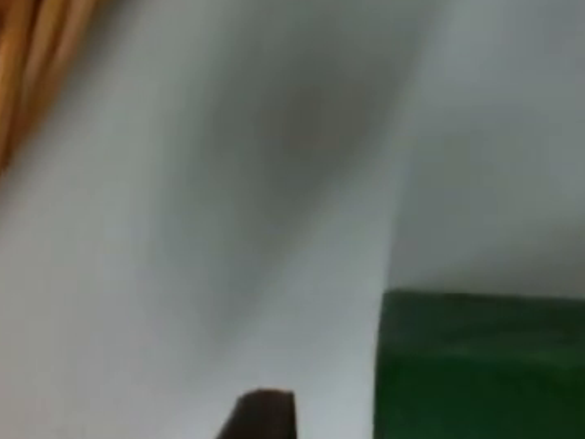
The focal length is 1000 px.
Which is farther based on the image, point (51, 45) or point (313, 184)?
point (313, 184)

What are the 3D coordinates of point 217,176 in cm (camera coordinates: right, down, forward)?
(-1.4, -0.8, 18.1)

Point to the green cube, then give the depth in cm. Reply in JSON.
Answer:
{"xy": [561, 426], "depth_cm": 13.0}

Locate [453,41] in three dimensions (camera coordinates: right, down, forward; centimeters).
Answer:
(2.8, -3.1, 17.4)

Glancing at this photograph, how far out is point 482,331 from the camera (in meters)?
0.146

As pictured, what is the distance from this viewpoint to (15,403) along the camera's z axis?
189 mm

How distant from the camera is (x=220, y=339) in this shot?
0.183 meters

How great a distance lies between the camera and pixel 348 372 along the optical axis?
181mm

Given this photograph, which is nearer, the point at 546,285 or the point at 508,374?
the point at 508,374

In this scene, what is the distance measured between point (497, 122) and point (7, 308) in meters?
0.096

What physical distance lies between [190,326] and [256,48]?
52mm

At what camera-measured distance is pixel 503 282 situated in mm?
176

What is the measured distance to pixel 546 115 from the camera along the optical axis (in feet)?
0.568

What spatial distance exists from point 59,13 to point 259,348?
0.083 m

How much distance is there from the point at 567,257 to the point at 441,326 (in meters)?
0.038

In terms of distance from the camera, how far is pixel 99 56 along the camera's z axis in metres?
0.182

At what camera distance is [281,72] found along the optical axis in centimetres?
17.8
